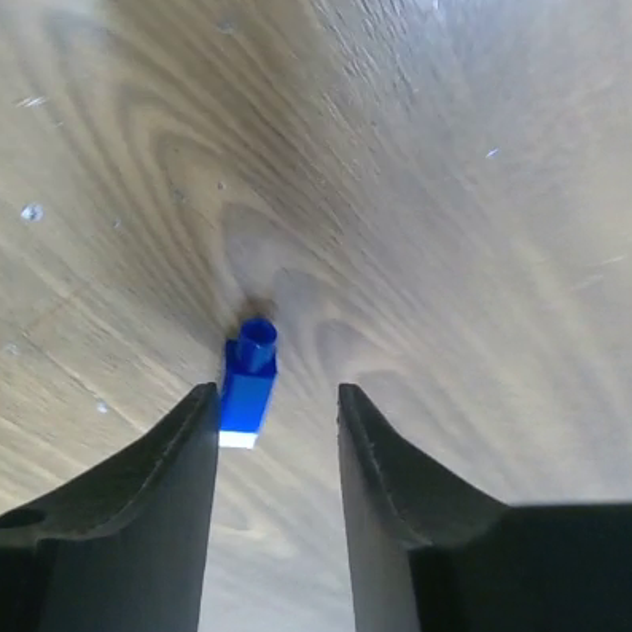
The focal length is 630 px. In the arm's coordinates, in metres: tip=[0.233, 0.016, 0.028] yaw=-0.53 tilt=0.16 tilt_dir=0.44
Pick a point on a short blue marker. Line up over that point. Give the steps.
Short blue marker: at (250, 368)
Spot straight below the gripper: (274, 377)
Gap right in the image ≈ -0.006 m
Gap up in the image ≈ 0.002 m
Image right, in the arm's axes = (cos(yaw), sin(yaw)) = (cos(-0.53), sin(-0.53)) = (0.863, -0.506)
Image up, in the arm's axes = (-sin(yaw), cos(yaw)) = (0.506, 0.863)
Move = gap right × image right + gap up × image up = -0.006 × (0.863, -0.506) + 0.002 × (0.506, 0.863) = (-0.004, 0.005) m
Goal = tip + move = (0.233, 0.016) + (-0.004, 0.005) = (0.229, 0.021) m
Length of the move = √((-0.004)² + 0.005²) = 0.006 m
Lined up before the move (within 0.02 m)? 0.006 < 0.02, so yes
